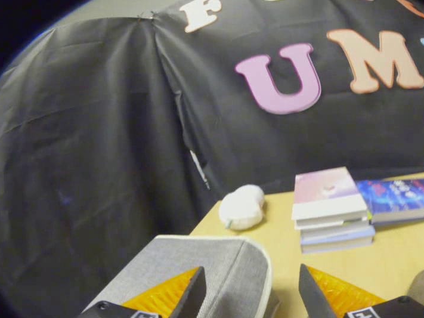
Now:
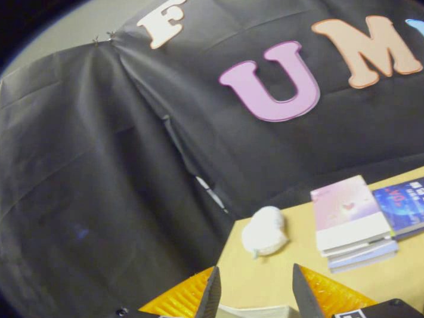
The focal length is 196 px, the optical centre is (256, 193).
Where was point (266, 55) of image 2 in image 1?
[281, 52]
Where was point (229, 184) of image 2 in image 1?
[219, 164]
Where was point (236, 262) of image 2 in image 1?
[205, 234]
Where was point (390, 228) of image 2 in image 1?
[368, 209]
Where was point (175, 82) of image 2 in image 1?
[196, 63]
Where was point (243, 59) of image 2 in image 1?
[260, 53]
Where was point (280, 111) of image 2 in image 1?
[282, 104]
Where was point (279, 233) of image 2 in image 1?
[256, 207]
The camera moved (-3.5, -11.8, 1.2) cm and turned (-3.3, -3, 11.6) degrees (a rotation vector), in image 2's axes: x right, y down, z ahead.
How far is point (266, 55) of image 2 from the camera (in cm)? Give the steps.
Same point in image 1: (281, 52)
Lens distortion: too large to triangulate
Depth ≈ 50.0 cm
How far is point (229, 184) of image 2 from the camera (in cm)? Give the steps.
Same point in image 1: (219, 164)
Lens distortion: too large to triangulate
Depth ≈ 87.8 cm
